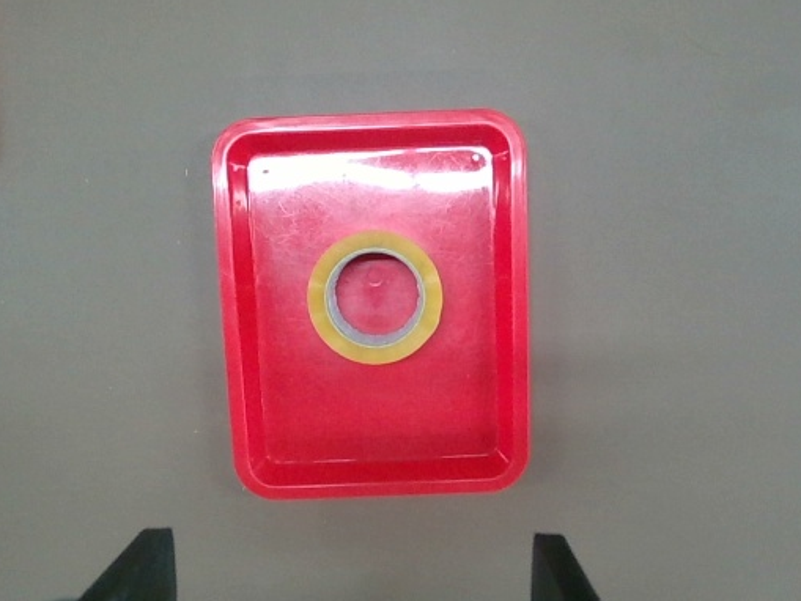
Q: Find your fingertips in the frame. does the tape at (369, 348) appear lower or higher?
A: Higher
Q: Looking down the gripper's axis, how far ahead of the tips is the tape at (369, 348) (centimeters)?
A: About 34.8 cm
